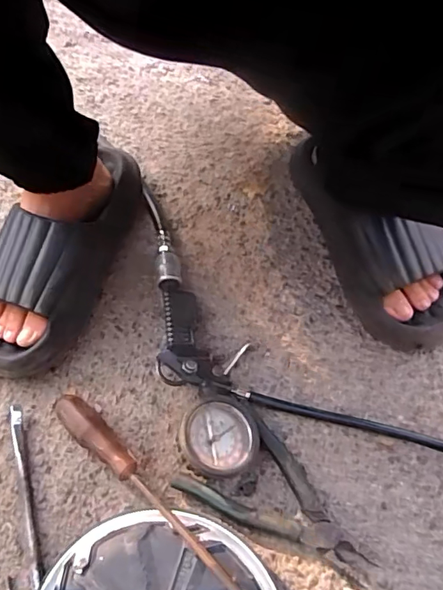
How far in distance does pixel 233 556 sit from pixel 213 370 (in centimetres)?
17.0

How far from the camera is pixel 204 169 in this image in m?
0.645

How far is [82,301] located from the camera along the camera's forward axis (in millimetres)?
511

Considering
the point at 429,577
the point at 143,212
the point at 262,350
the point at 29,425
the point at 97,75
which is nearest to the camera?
the point at 429,577

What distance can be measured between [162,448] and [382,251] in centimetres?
29.2

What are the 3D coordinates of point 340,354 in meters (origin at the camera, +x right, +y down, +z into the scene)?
(0.122, 0.063, 0.524)

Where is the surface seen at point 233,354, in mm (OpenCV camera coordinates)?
(11, 62, 516)

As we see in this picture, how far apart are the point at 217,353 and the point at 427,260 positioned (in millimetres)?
231

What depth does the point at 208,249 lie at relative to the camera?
0.586 metres

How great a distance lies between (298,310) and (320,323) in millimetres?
27

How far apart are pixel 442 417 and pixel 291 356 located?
0.157m

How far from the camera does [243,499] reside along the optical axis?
1.465 feet

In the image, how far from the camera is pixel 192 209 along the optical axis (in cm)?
61.5

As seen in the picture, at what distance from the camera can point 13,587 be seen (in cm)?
40.2

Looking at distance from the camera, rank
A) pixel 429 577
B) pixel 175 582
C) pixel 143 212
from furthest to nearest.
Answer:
pixel 143 212, pixel 429 577, pixel 175 582

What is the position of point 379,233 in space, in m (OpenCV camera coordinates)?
(0.159, -0.061, 0.523)

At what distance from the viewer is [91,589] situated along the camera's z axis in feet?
1.219

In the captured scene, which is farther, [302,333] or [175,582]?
[302,333]

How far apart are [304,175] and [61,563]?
491 millimetres

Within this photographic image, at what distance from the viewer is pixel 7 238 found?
495mm

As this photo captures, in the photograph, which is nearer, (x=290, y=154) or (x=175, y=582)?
(x=175, y=582)

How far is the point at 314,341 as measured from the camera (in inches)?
20.82
